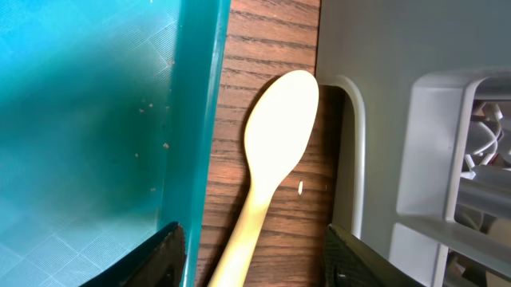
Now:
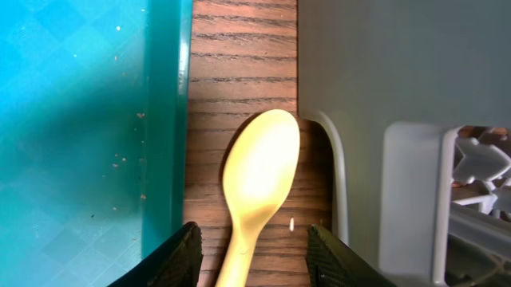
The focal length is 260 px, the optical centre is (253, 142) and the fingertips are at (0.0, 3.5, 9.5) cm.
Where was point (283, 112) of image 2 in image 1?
[305, 73]
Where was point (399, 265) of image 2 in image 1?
[415, 209]
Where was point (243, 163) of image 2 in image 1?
[263, 122]
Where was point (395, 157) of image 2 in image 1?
[419, 110]
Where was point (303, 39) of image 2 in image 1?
[326, 9]
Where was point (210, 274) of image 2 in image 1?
[222, 231]
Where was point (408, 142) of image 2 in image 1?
[432, 95]
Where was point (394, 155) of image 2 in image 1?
[418, 108]
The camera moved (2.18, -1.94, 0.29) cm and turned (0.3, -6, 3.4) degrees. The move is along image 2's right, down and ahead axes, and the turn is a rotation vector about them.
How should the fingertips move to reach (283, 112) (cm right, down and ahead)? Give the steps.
Match in image 1: (305, 73)
Lens distortion: small
Without the rotation = (305, 73) rotated by (-0.3, 6, -3.4) degrees = (330, 69)
Parallax in x = 330 − 283 = 47 px
Pixels from centre = 330 − 253 = 77 px
Depth = (focal length × move right − pixels from centre × move ahead) / parallax = (260 × 2.18 − 77 × 0.29) / 47 = (566.8 − 22.33) / 47 = 544.47 / 47 = 11.6 cm
Right of the camera = (x − centre x) × depth / focal length = (283 − 253) × 11.6 / 260 = 1.3 cm
Down from the camera = (y − centre y) × depth / focal length = (112 − 142) × 11.6 / 260 = -1.3 cm
Offset = (right, down, depth) − fingertips = (1.3, -1.3, 11.6) − (0.0, 3.5, 9.5) = (1.3, -4.8, 2.1) cm
Would closing now pinch that exact spot? no
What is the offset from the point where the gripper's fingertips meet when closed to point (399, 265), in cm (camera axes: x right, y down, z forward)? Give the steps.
Match in image 1: (415, 209)
Lens distortion: small
Without the rotation = (415, 209) rotated by (-0.3, 6, -3.4) degrees = (460, 204)
Parallax in x = 460 − 399 = 61 px
Pixels from centre = 460 − 253 = 207 px
Depth = (focal length × move right − pixels from centre × move ahead) / parallax = (260 × 2.18 − 207 × 0.29) / 61 = (566.8 − 60.03) / 61 = 506.77 / 61 = 8.3 cm
Right of the camera = (x − centre x) × depth / focal length = (399 − 253) × 8.3 / 260 = 4.7 cm
Down from the camera = (y − centre y) × depth / focal length = (265 − 142) × 8.3 / 260 = 3.9 cm
Offset = (right, down, depth) − fingertips = (4.7, 3.9, 8.3) − (0.0, 3.5, 9.5) = (4.7, 0.4, -1.2) cm
Would closing now pinch that exact spot? maybe
